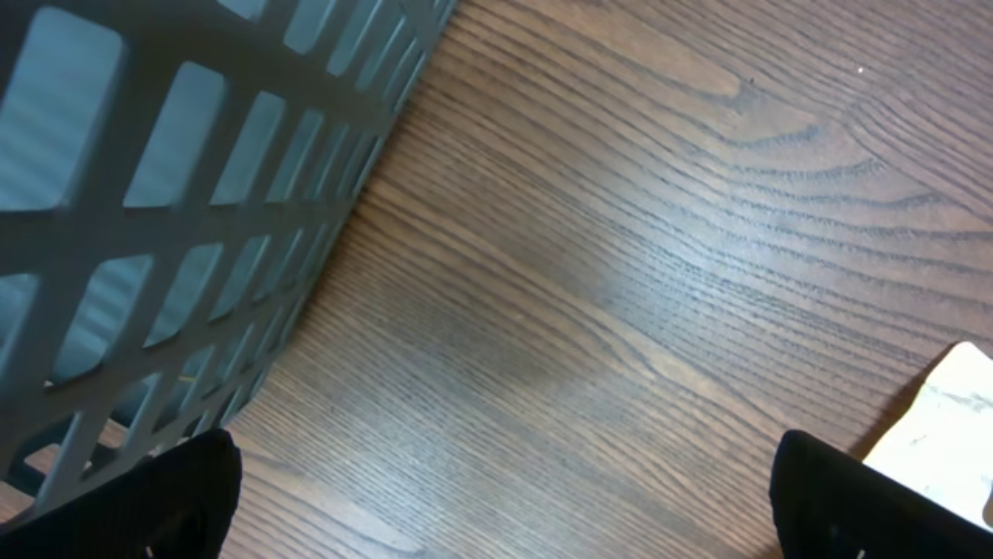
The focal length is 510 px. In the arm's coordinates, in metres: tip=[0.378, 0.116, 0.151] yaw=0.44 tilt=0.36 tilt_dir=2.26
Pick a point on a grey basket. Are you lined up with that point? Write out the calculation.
Grey basket: pixel (146, 238)
Spot straight below the gripper: (527, 314)
Error right in the image ≈ -0.065 m
Error up in the image ≈ 0.041 m
Image right, in the arm's axes = (cos(yaw), sin(yaw)) = (cos(0.44), sin(0.44)) = (0.905, 0.426)
Image up, in the arm's axes = (-sin(yaw), cos(yaw)) = (-0.426, 0.905)
Move = error right * image right + error up * image up = -0.065 * (0.905, 0.426) + 0.041 * (-0.426, 0.905) = (-0.076, 0.009) m
Target = tip + move = (0.378, 0.116) + (-0.076, 0.009) = (0.302, 0.125) m
Length of the move = sqrt((-0.076)^2 + 0.009^2) = 0.077 m
Lined up (within 0.02 m)? 0.077 >= 0.02, so no
